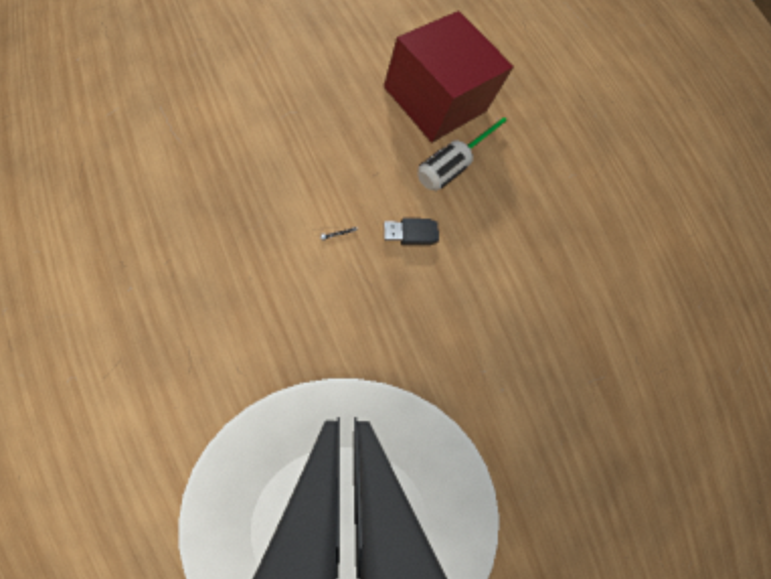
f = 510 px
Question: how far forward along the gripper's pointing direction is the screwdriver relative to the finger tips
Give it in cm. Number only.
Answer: 24.4

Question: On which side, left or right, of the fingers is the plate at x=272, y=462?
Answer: left

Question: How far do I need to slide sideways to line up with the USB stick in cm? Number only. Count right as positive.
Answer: +4.8

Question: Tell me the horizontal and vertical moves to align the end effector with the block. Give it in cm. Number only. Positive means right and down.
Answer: +6.8, -7.6

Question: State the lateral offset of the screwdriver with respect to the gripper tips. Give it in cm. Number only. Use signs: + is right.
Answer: +7.5

